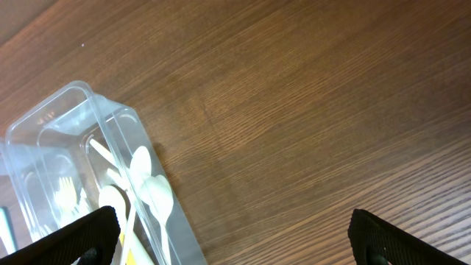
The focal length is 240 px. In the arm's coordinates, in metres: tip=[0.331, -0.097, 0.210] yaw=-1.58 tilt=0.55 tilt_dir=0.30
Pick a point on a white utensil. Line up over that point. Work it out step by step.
White utensil: pixel (110, 198)
Spot straight below the gripper: (266, 174)
Offset right in the picture ≈ -0.227 m
Offset up in the picture ≈ -0.039 m
Picture right, in the arm's axes = (cos(yaw), sin(yaw)) = (cos(-1.58), sin(-1.58)) = (-0.009, -1.000)
Picture up, in the arm's axes = (-sin(yaw), cos(yaw)) = (1.000, -0.009)
Move = offset right × picture right + offset up × picture up = -0.227 × (-0.009, -1.000) + (-0.039) × (1.000, -0.009) = (-0.037, 0.227) m
Target = tip + move = (0.331, -0.097) + (-0.037, 0.227) = (0.294, 0.130) m
Length of the move = √((-0.037)² + 0.227²) = 0.230 m
Lined up before moving (within 0.02 m)? 0.230 ≥ 0.02, so no
